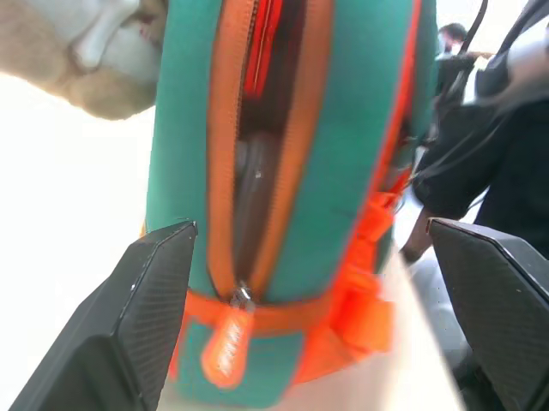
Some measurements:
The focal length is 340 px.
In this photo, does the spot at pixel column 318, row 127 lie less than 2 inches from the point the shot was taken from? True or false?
false

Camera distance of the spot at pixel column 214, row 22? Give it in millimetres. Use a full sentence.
From the viewpoint of this photo, the spot at pixel column 214, row 22 is 91 millimetres away.

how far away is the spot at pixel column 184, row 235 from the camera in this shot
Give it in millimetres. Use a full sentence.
The camera sees the spot at pixel column 184, row 235 at a depth of 92 millimetres.

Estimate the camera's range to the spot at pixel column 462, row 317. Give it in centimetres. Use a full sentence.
Measured from the camera, the spot at pixel column 462, row 317 is 8.4 centimetres away.

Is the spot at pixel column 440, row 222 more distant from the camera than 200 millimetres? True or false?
false

